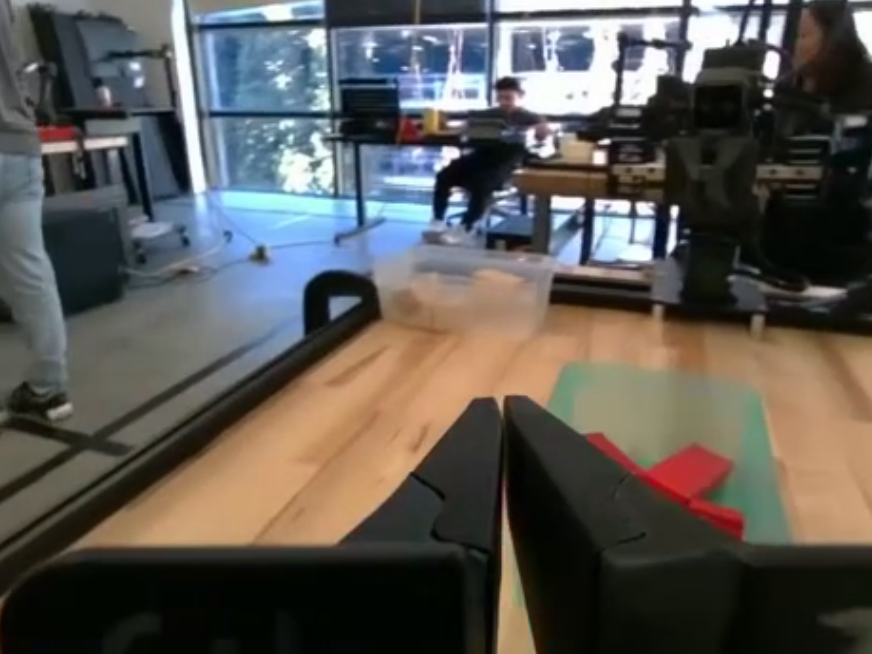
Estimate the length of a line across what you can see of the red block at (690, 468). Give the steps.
True span ~ 3.2 cm
Endpoints: (679, 450), (705, 493)
Apparent span = sqrt((705 - 679)**2 + (493 - 450)**2) = 50 px
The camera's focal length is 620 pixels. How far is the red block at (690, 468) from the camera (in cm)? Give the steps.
Depth = focal length * true span / apparent span = 620 * 3.2 / 50 = 39.7 cm
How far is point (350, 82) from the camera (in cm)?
456.6
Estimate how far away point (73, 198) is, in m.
3.421
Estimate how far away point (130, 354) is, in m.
2.795
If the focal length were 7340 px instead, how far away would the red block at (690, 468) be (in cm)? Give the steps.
Depth = focal length * true span / apparent span = 7340 * 3.2 / 50 = 469.8 cm
